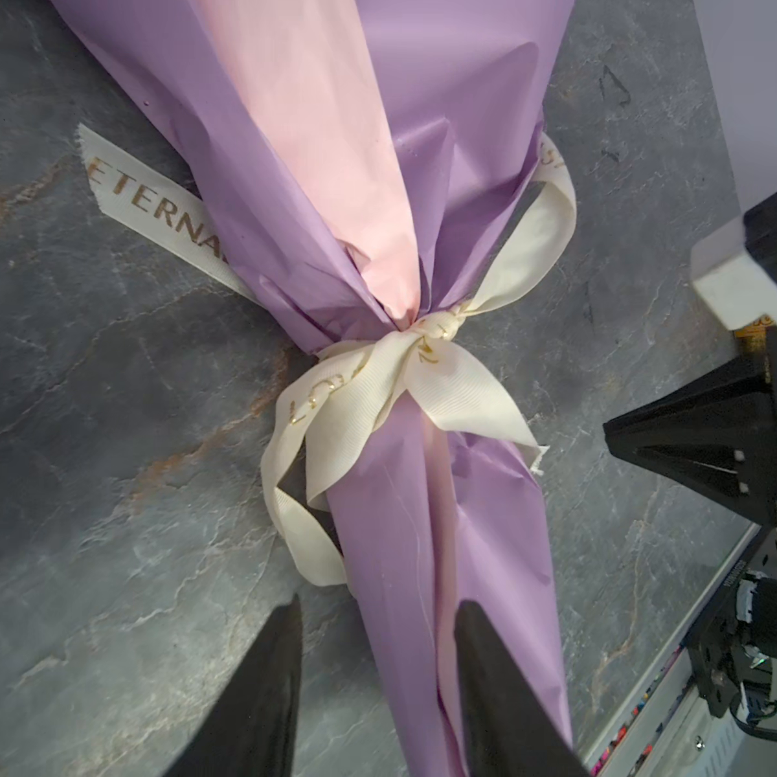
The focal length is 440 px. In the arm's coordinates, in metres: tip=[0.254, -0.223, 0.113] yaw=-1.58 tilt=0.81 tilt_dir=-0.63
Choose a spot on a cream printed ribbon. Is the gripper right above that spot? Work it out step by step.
Cream printed ribbon: at (411, 363)
Going straight down, the gripper lands at: (233, 554)
Error right in the image ≈ 0.040 m
Error up in the image ≈ 0.067 m
Image right, in the arm's axes = (cos(yaw), sin(yaw)) = (cos(-1.58), sin(-1.58)) = (-0.009, -1.000)
Image up, in the arm's axes = (-sin(yaw), cos(yaw)) = (1.000, -0.009)
Move = error right * image right + error up * image up = 0.040 * (-0.009, -1.000) + 0.067 * (1.000, -0.009) = (0.067, -0.041) m
New position = tip + move = (0.254, -0.223) + (0.067, -0.041) = (0.321, -0.264) m
Length of the move = sqrt(0.067^2 + (-0.041)^2) = 0.079 m
Lined up (within 0.02 m)? 0.079 >= 0.02, so no
